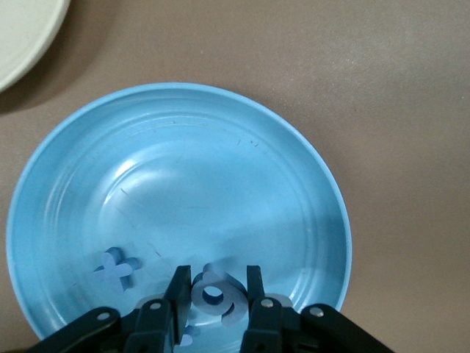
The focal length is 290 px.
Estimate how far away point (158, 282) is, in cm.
18.9
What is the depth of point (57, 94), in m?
0.176
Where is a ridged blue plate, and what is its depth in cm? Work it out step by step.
Location: (220, 169)
Edge pixels: (7, 220), (339, 188)
Apparent size = √((339 − 7)² + (220 − 188)²) = 334 px
Real size ≈ 19.1 cm
Depth = focal length × real size / apparent size = 290 × 19.1 / 334 = 16.6 cm
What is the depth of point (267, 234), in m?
0.182
